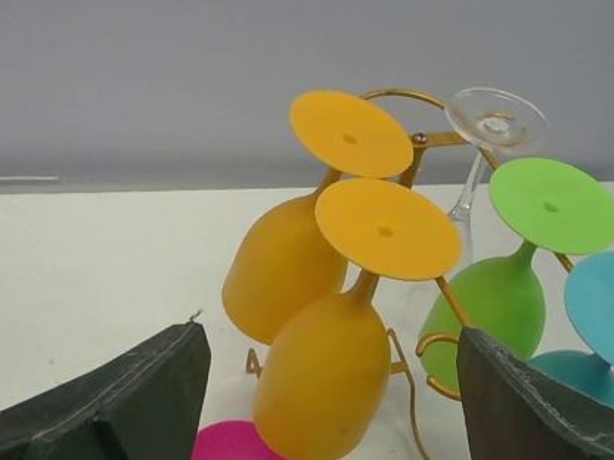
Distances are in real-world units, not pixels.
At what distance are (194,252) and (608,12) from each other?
62.9 cm

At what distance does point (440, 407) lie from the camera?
0.602 m

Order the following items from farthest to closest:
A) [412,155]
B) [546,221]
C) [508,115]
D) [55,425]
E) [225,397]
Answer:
1. [225,397]
2. [508,115]
3. [412,155]
4. [546,221]
5. [55,425]

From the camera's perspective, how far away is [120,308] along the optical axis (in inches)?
24.71

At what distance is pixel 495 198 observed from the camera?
31.4cm

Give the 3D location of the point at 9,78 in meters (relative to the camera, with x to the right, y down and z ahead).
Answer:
(-0.323, -0.164, 0.663)

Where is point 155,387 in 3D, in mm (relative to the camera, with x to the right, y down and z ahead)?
(-29, 30, 110)

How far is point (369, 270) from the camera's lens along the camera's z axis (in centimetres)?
25.9

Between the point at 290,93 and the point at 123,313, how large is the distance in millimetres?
341

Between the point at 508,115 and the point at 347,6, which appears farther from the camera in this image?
the point at 347,6

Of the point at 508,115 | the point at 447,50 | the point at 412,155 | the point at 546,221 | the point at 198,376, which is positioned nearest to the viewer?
the point at 198,376

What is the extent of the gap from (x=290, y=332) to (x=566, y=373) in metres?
0.161

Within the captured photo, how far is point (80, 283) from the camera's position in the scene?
642mm

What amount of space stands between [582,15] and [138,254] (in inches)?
25.43

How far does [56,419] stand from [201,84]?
670 mm

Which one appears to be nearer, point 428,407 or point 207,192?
point 428,407

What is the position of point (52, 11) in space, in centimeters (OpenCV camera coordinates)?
(-25.8, -22.2, 62.0)

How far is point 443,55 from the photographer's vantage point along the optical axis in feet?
2.488

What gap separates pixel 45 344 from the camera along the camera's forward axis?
0.583 m

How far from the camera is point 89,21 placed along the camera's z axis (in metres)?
0.635

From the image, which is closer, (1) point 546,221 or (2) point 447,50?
(1) point 546,221

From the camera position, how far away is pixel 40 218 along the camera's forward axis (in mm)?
699

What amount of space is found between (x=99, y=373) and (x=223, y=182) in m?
0.739
